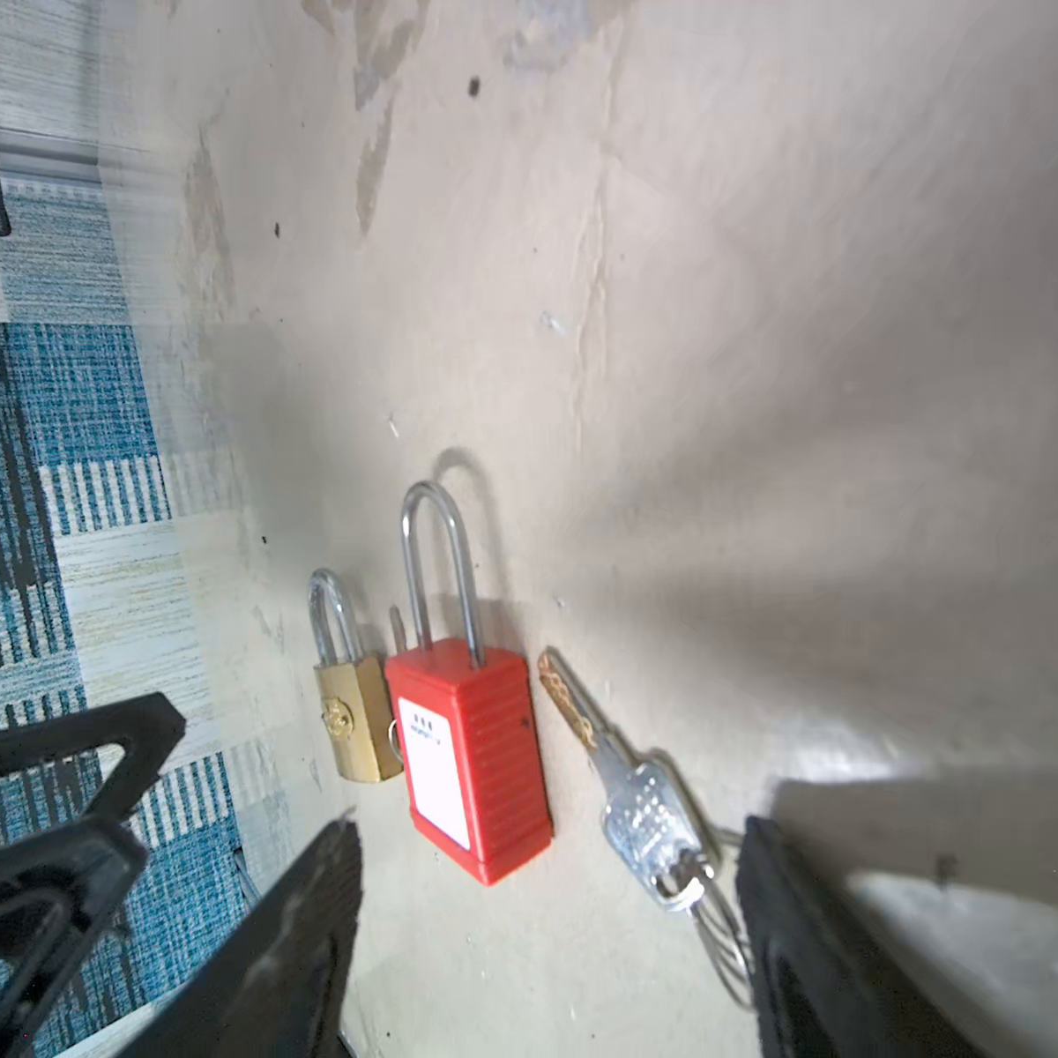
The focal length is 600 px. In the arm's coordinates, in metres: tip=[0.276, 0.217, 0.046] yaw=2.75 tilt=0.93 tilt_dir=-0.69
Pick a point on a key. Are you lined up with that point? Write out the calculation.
Key: pixel (650, 828)
Where the gripper would land if it went straight down: (666, 785)
Error right in the image: about -0.004 m
Error up in the image: about -0.011 m
Image right, in the arm's axes = (cos(yaw), sin(yaw)) = (cos(2.75), sin(2.75)) = (-0.924, 0.382)
Image up, in the arm's axes = (-sin(yaw), cos(yaw)) = (-0.382, -0.924)
Move = error right * image right + error up * image up = -0.004 * (-0.924, 0.382) + (-0.011) * (-0.382, -0.924) = (0.008, 0.009) m
New position = tip + move = (0.276, 0.217) + (0.008, 0.009) = (0.284, 0.226) m
Distance to move = sqrt(0.008^2 + 0.009^2) = 0.012 m
Lined up (within 0.02 m)? 0.012 < 0.02, so yes
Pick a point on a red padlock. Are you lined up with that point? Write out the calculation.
Red padlock: pixel (456, 685)
Where the gripper would land if it went straight down: (666, 785)
Error right in the image: about -0.044 m
Error up in the image: about 0.008 m
Image right, in the arm's axes = (cos(yaw), sin(yaw)) = (cos(2.75), sin(2.75)) = (-0.924, 0.382)
Image up, in the arm's axes = (-sin(yaw), cos(yaw)) = (-0.382, -0.924)
Move = error right * image right + error up * image up = -0.044 * (-0.924, 0.382) + 0.008 * (-0.382, -0.924) = (0.038, -0.024) m
New position = tip + move = (0.276, 0.217) + (0.038, -0.024) = (0.314, 0.193) m
Distance to move = sqrt(0.038^2 + (-0.024)^2) = 0.045 m
Lined up (within 0.02 m)? 0.045 >= 0.02, so no
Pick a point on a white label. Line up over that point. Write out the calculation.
White label: pixel (427, 733)
Where the gripper would land if it went straight down: (666, 785)
Error right in the image: about -0.058 m
Error up in the image: about -0.010 m (measured in the arm's xy plane; from this camera angle, the point appears above the landing spot)
Image right, in the arm's axes = (cos(yaw), sin(yaw)) = (cos(2.75), sin(2.75)) = (-0.924, 0.382)
Image up, in the arm's axes = (-sin(yaw), cos(yaw)) = (-0.382, -0.924)
Move = error right * image right + error up * image up = -0.058 * (-0.924, 0.382) + (-0.010) * (-0.382, -0.924) = (0.057, -0.013) m
New position = tip + move = (0.276, 0.217) + (0.057, -0.013) = (0.333, 0.204) m
Distance to move = sqrt(0.057^2 + (-0.013)^2) = 0.058 m
Lined up already (within 0.02 m)? 0.058 >= 0.02, so no
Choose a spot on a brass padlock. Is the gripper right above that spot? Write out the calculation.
Brass padlock: pixel (350, 681)
Where the gripper would land if it went straight down: (666, 785)
Error right in the image: about -0.127 m
Error up in the image: about -0.025 m (measured in the arm's xy plane; from this camera angle, the point appears above the landing spot)
Image right, in the arm's axes = (cos(yaw), sin(yaw)) = (cos(2.75), sin(2.75)) = (-0.924, 0.382)
Image up, in the arm's axes = (-sin(yaw), cos(yaw)) = (-0.382, -0.924)
Move = error right * image right + error up * image up = -0.127 * (-0.924, 0.382) + (-0.025) * (-0.382, -0.924) = (0.127, -0.025) m
New position = tip + move = (0.276, 0.217) + (0.127, -0.025) = (0.403, 0.192) m
Distance to move = sqrt(0.127^2 + (-0.025)^2) = 0.129 m
Lined up (within 0.02 m)? 0.129 >= 0.02, so no
